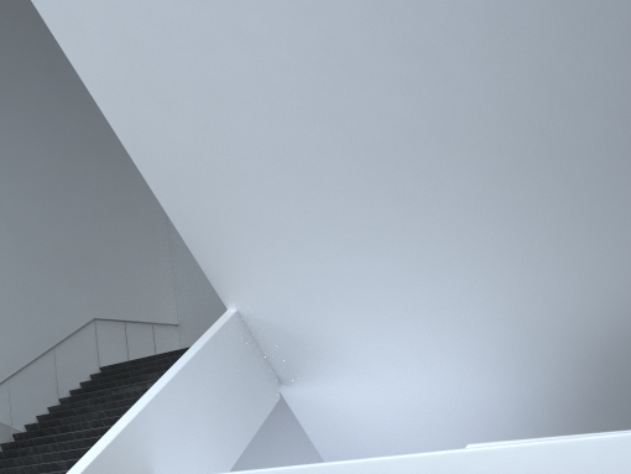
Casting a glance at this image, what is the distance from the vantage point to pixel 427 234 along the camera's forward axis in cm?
1387

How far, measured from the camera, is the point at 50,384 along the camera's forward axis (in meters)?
22.6

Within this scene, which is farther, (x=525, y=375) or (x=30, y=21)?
(x=30, y=21)

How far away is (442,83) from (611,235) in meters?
2.54

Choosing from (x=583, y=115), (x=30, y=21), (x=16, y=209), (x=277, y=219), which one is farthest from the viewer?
(x=30, y=21)

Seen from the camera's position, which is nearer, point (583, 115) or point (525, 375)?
point (583, 115)

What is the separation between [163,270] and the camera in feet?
89.6

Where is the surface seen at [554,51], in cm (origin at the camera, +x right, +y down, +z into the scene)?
(222, -171, 1047)

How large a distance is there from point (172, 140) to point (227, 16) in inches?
120

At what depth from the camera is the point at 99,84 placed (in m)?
15.0

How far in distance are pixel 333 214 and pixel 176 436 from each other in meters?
3.90

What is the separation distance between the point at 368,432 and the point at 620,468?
33.2ft

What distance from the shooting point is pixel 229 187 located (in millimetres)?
15383

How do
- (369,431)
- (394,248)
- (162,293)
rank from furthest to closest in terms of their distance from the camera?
1. (162,293)
2. (369,431)
3. (394,248)

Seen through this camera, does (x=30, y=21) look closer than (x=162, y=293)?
Yes

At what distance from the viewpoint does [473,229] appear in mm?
13304

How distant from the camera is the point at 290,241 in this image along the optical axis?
1574 cm

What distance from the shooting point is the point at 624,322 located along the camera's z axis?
13251 mm

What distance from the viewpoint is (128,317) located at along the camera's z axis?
83.8ft

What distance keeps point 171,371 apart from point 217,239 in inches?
87.3

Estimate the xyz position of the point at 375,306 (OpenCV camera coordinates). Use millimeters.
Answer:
(871, 1011, 15960)

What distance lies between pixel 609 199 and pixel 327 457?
11553 millimetres

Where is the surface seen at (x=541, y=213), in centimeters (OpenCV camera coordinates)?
(252, -25, 1242)
